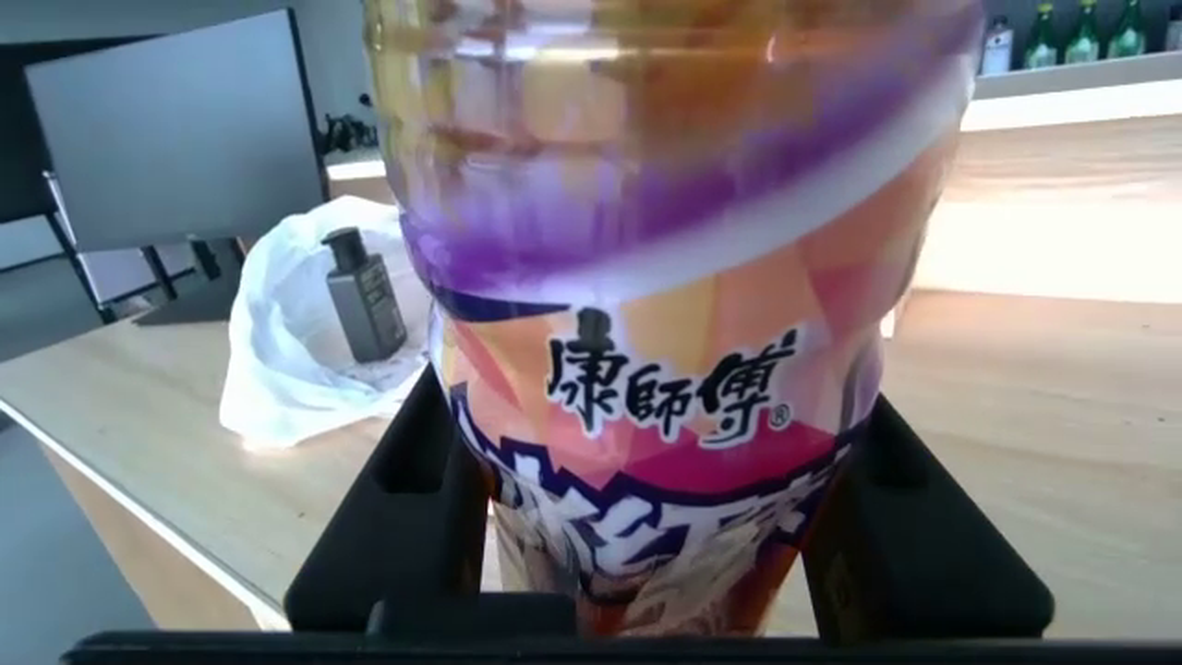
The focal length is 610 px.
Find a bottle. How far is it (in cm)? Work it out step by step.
Pixel: (359, 279)
Endpoints: (341, 230), (383, 358)
Size in pixels = √((383 − 341)² + (358 − 230)²) = 135 px
True size ≈ 13.7 cm
Distance from the camera = focal length × true size ÷ size in pixels = 610 × 13.7 ÷ 135 = 61.9 cm
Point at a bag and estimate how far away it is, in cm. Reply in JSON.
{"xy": [301, 390], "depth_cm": 55.5}
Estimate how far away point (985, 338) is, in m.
0.46
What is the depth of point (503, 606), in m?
0.06
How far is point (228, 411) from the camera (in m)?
0.54
